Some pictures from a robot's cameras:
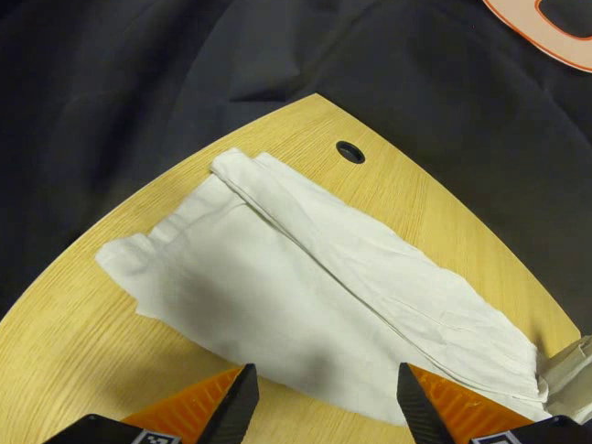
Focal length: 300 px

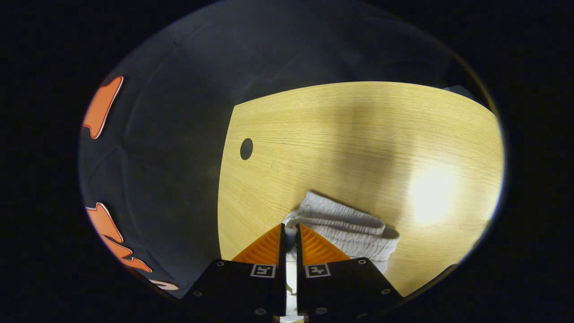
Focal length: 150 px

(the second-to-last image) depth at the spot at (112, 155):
21.1 inches
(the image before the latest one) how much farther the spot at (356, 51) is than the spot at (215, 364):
10.0 inches
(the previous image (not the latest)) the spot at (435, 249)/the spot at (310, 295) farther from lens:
the spot at (435, 249)
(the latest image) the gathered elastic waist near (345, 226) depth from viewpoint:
5.5 inches
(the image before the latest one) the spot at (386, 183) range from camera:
17.8 inches
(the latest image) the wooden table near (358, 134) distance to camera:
6.5 inches
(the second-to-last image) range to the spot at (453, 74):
15.1 inches
